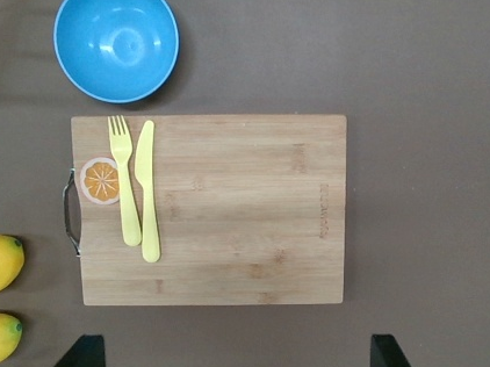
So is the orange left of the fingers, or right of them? Left
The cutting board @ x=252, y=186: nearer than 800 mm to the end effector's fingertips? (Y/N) Y
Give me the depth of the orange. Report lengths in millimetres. 543 mm
